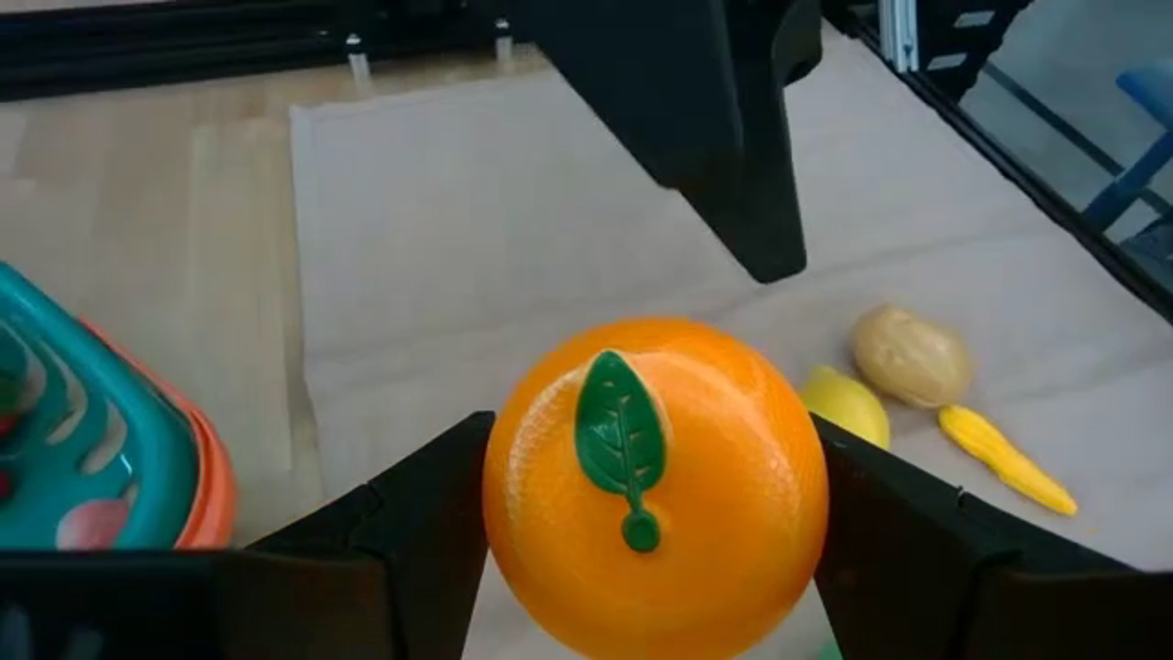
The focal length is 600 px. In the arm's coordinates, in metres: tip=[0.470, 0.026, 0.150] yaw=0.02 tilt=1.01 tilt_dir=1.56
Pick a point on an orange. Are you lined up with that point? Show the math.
Orange: pixel (655, 484)
Where the gripper would land if lowered vertically: (647, 439)
Error right in the image ≈ -0.004 m
Error up in the image ≈ -0.022 m
Image right, in the arm's axes = (cos(yaw), sin(yaw)) = (cos(0.02), sin(0.02)) = (1.000, 0.020)
Image up, in the arm's axes = (-sin(yaw), cos(yaw)) = (-0.020, 1.000)
Move = error right × image right + error up × image up = -0.004 × (1.000, 0.020) + (-0.022) × (-0.020, 1.000) = (-0.004, -0.022) m
Goal = tip + move = (0.470, 0.026) + (-0.004, -0.022) = (0.466, 0.004) m
Distance to move = √((-0.004)² + (-0.022)²) = 0.022 m
Lined up (within 0.02 m)? 0.022 ≥ 0.02, so no
